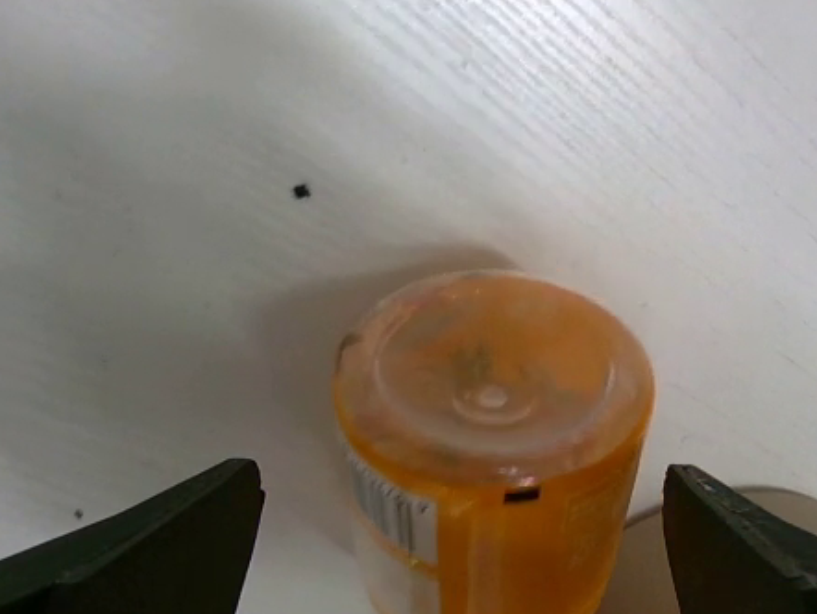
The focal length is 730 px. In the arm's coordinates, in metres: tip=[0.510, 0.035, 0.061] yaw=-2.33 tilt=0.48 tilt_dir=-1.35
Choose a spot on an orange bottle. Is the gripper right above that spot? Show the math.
Orange bottle: pixel (494, 394)
Going straight down, the gripper lands at: (457, 478)
Offset right in the image ≈ 0.006 m
Offset up in the image ≈ 0.021 m
Image right, in the arm's axes = (cos(yaw), sin(yaw)) = (cos(-2.33), sin(-2.33)) = (-0.688, -0.725)
Image up, in the arm's axes = (-sin(yaw), cos(yaw)) = (0.725, -0.688)
Move = offset right * image right + offset up * image up = 0.006 * (-0.688, -0.725) + 0.021 * (0.725, -0.688) = (0.011, -0.019) m
New position = tip + move = (0.510, 0.035) + (0.011, -0.019) = (0.521, 0.016) m
Length of the move = sqrt(0.011^2 + (-0.019)^2) = 0.022 m
Lined up (within 0.02 m)? 0.022 >= 0.02, so no
